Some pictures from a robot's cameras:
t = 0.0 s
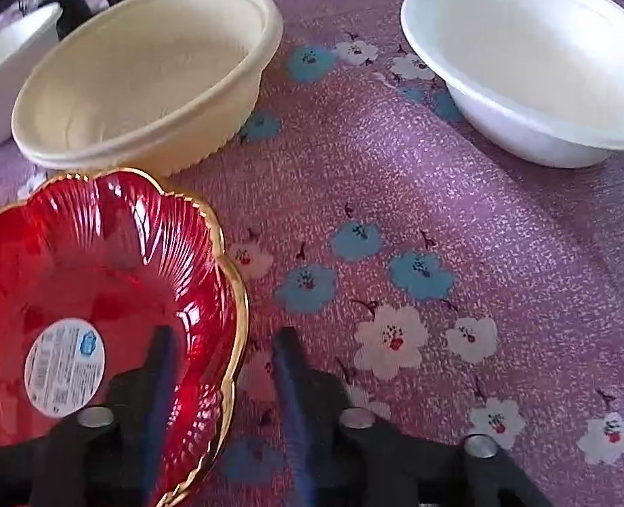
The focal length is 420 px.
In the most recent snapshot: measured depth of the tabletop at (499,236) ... 138 millimeters
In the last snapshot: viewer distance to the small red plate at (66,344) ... 149 millimeters
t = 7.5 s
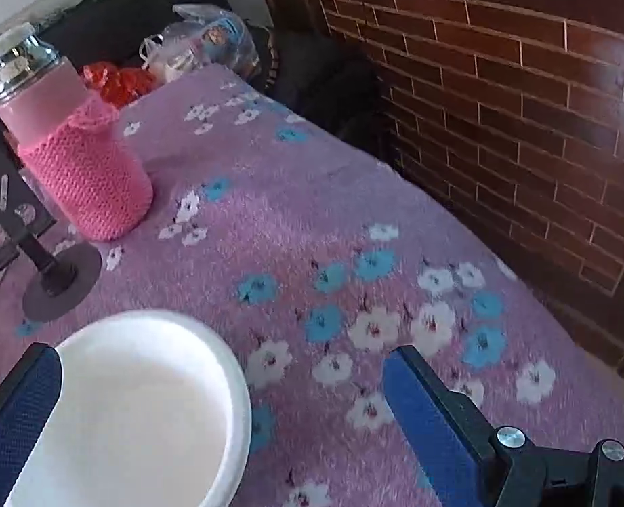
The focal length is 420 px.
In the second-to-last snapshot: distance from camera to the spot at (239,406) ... 132 millimeters
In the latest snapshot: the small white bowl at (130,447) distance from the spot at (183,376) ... 52 millimeters
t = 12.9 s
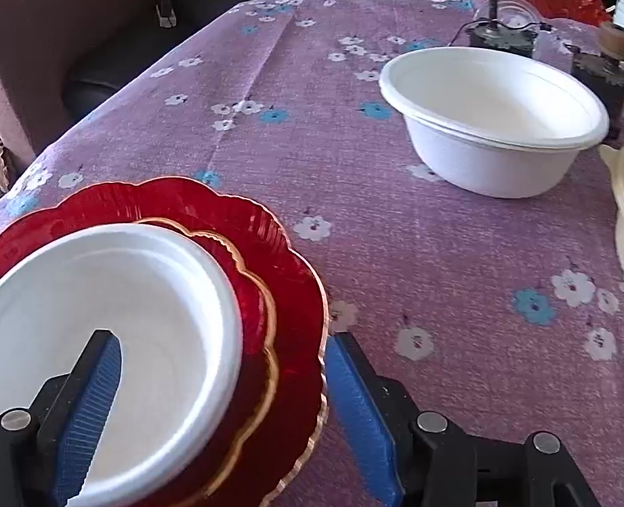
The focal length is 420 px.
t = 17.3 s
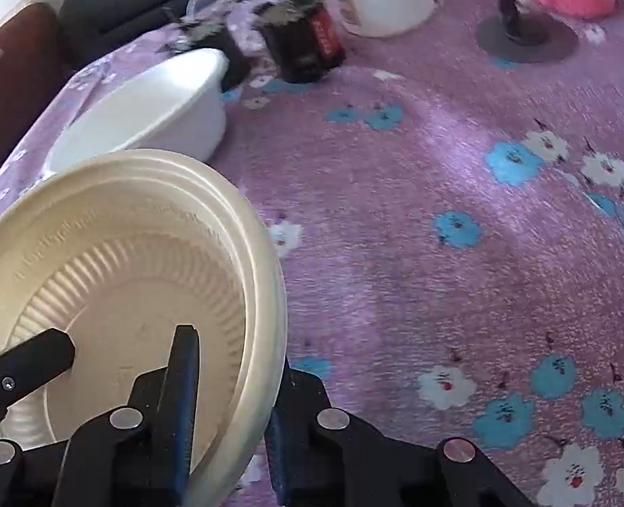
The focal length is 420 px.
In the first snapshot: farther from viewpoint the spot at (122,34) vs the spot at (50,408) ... the spot at (122,34)
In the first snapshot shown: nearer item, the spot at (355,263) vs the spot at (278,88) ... the spot at (355,263)
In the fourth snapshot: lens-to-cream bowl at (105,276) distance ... 155 millimeters
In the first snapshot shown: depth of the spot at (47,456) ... 58 millimeters
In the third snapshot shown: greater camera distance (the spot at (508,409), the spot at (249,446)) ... the spot at (508,409)
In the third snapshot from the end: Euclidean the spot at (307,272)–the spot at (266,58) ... 990 millimeters
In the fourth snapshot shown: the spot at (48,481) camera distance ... 57 millimeters
